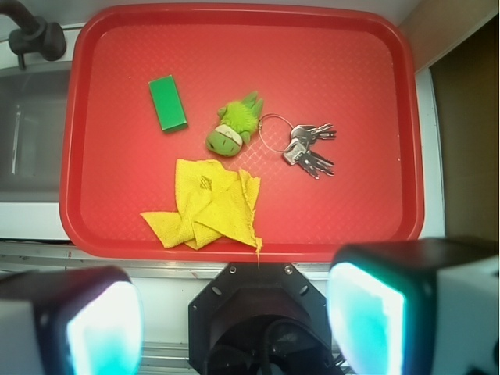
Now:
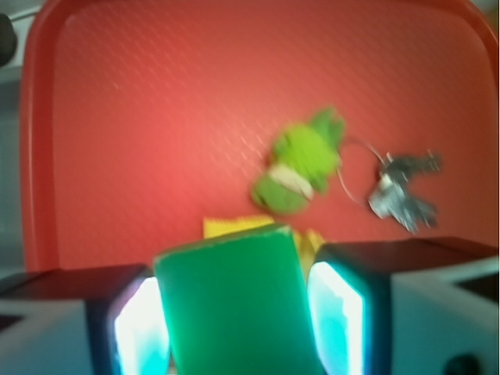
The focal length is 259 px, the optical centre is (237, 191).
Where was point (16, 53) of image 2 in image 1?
[66, 52]
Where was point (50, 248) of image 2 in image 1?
[78, 172]
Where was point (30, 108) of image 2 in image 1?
[76, 86]
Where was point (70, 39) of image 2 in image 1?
[103, 47]
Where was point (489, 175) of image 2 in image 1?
[377, 143]
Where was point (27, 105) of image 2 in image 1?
[74, 84]
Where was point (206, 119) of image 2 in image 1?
[183, 99]
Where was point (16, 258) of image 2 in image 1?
[52, 183]
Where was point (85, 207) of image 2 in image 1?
[103, 149]
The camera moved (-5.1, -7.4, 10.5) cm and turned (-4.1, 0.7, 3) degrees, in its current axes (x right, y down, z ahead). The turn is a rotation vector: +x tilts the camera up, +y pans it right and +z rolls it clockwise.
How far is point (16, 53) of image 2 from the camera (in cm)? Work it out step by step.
Same point in image 1: (66, 52)
Lens distortion: too large to triangulate
Estimated depth ≈ 19.1 cm
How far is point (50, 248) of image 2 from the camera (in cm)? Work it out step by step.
Same point in image 1: (78, 172)
Lens distortion: too large to triangulate
Estimated depth ≈ 18.1 cm
